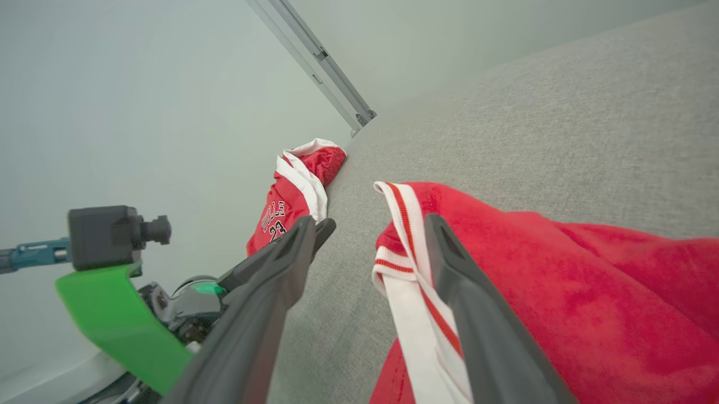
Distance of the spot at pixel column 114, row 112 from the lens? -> about 61.2cm
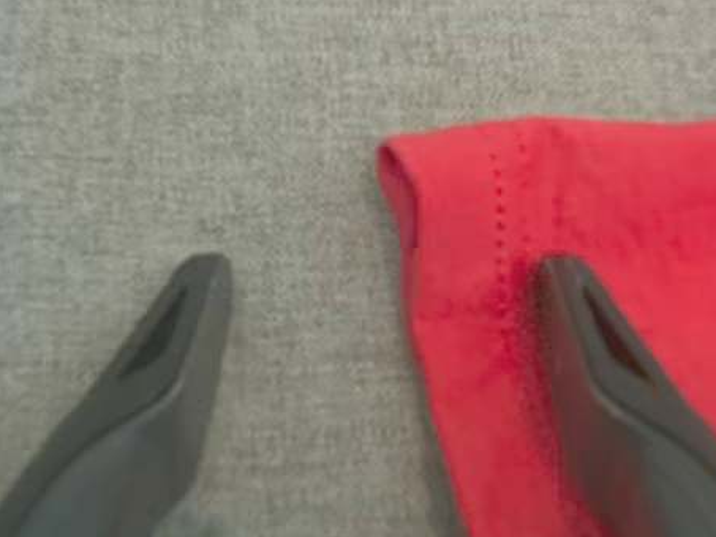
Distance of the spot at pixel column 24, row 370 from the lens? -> about 9.0cm
